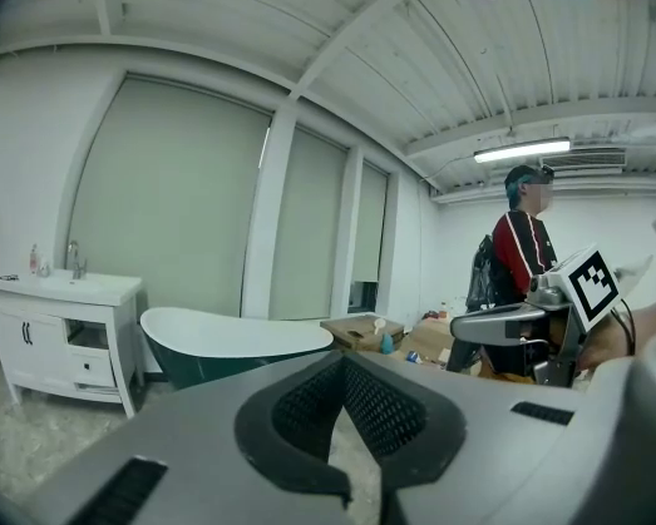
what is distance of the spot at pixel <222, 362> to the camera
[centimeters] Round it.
79 cm

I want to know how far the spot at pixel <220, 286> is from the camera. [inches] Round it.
60 in

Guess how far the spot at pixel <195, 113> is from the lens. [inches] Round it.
48 in

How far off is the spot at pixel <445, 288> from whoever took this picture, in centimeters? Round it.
322 cm

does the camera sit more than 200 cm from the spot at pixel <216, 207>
no

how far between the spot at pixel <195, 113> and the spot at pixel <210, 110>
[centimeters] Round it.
14 cm

